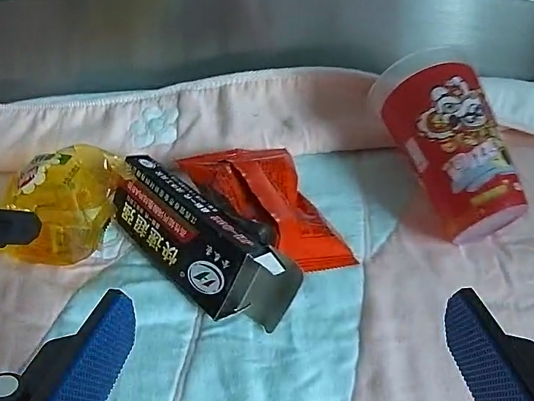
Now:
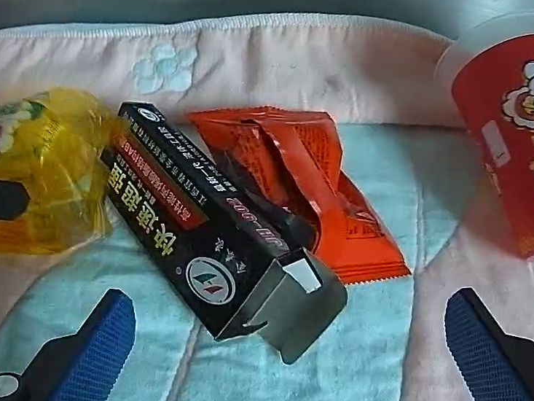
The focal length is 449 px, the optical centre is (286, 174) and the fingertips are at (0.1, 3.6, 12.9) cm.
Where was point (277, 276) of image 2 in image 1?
[253, 268]
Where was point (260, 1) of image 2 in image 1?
[226, 63]
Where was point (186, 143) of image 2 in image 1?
[178, 181]
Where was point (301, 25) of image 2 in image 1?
[259, 79]
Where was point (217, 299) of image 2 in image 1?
[211, 290]
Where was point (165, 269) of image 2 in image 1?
[172, 275]
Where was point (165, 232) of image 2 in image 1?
[170, 248]
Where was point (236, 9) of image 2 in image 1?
[207, 72]
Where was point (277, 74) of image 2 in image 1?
[244, 121]
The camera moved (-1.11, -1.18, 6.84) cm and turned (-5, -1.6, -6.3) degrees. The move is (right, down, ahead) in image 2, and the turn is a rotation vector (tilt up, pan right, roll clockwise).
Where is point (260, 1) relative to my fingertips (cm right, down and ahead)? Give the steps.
In image 1: (226, 63)
Lens distortion: too large to triangulate
Depth ~ 28.5 cm
Right of the camera ~ -1.8 cm
Down from the camera ~ -11.6 cm
Offset = (right, down, depth) - fingertips = (-1.8, -11.6, 28.5) - (0.1, 3.6, 12.9) = (-1.9, -15.2, 15.6) cm
Between the fingers? no
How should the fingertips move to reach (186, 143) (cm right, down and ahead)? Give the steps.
In image 1: (178, 181)
Lens distortion: small
With the camera's turn undone = (178, 181) rotated by (5, 1.6, 6.3) degrees = (193, 131)
Shift in y = 131 - 143 = -12 px
Pixels from centre = 131 - 174 = -43 px
Depth = (focal length * move down - pixels from centre * move ahead) / shift = (449 * (-1.18) - (-43) * 6.84) / (-12) = (-529.82 - (-294.12)) / (-12) = -235.7 / (-12) = 19.6 cm
Right of the camera = (x - centre x) * depth / focal length = (186 - 286) * 19.6 / 449 = -4.4 cm
Down from the camera = (y - centre y) * depth / focal length = (143 - 174) * 19.6 / 449 = -1.4 cm
Offset = (right, down, depth) - fingertips = (-4.4, -1.4, 19.6) - (0.1, 3.6, 12.9) = (-4.5, -5.0, 6.7) cm
Between the fingers? no
